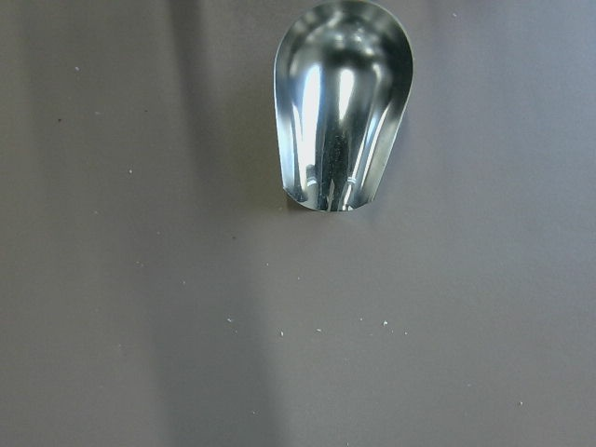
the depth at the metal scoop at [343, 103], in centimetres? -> 31.4 cm.
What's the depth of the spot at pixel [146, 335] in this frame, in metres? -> It's roughly 0.341 m from the lens.
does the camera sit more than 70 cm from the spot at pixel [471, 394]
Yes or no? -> no
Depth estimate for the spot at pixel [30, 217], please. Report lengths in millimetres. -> The camera is 343 mm from the spot at pixel [30, 217].
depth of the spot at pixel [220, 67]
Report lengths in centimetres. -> It's roughly 34.0 cm from the lens.
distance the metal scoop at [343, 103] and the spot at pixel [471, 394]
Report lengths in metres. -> About 0.243 m, straight-line.
